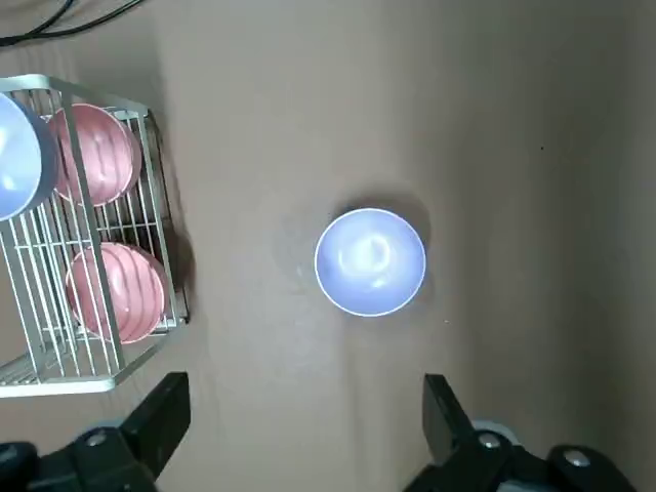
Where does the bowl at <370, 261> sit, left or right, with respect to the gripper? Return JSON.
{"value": "right"}
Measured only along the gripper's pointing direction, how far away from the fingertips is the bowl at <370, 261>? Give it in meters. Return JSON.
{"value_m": 0.382}
